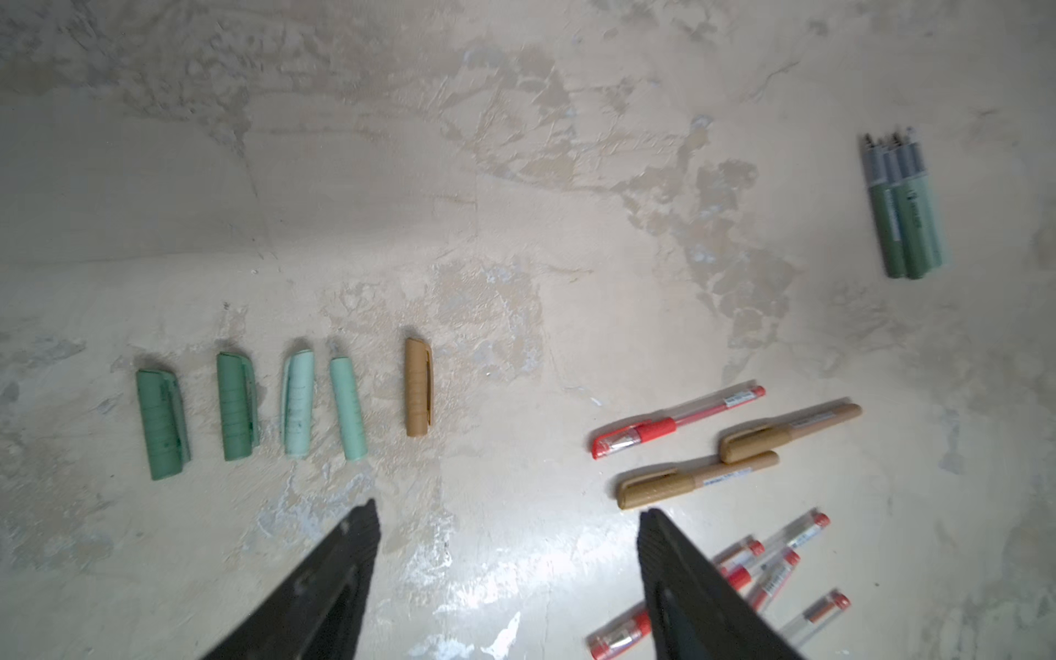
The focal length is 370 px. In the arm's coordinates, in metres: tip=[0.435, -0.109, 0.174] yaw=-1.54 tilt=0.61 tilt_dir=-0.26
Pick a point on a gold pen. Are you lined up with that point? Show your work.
Gold pen: at (647, 489)
Where the gripper would land if it went straight down: (457, 429)
Offset right in the picture ≈ 0.133 m
Offset up in the picture ≈ -0.042 m
Picture right, in the arm's axes = (cos(yaw), sin(yaw)) = (cos(-1.54), sin(-1.54)) = (0.031, -1.000)
Picture up, in the arm's axes = (-sin(yaw), cos(yaw)) = (1.000, 0.031)
Move = offset right · picture right + offset up · picture up = 0.133 · (0.031, -1.000) + (-0.042) · (1.000, 0.031) = (-0.038, -0.134) m
Target = tip + move = (0.435, -0.109) + (-0.038, -0.134) = (0.397, -0.243) m
Length of the move = √((-0.038)² + (-0.134)²) = 0.139 m
Lined up (within 0.02 m)? 0.139 ≥ 0.02, so no
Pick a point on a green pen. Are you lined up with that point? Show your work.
Green pen: at (881, 200)
Where the gripper would land if it went straight down: (457, 429)
Offset right in the picture ≈ 0.372 m
Offset up in the picture ≈ 0.173 m
Picture right, in the arm's axes = (cos(yaw), sin(yaw)) = (cos(-1.54), sin(-1.54)) = (0.031, -1.000)
Picture up, in the arm's axes = (-sin(yaw), cos(yaw)) = (1.000, 0.031)
Move = offset right · picture right + offset up · picture up = 0.372 · (0.031, -1.000) + 0.173 · (1.000, 0.031) = (0.185, -0.367) m
Target = tip + move = (0.435, -0.109) + (0.185, -0.367) = (0.620, -0.476) m
Length of the move = √(0.185² + (-0.367)²) = 0.411 m
Lined up (within 0.02 m)? 0.411 ≥ 0.02, so no
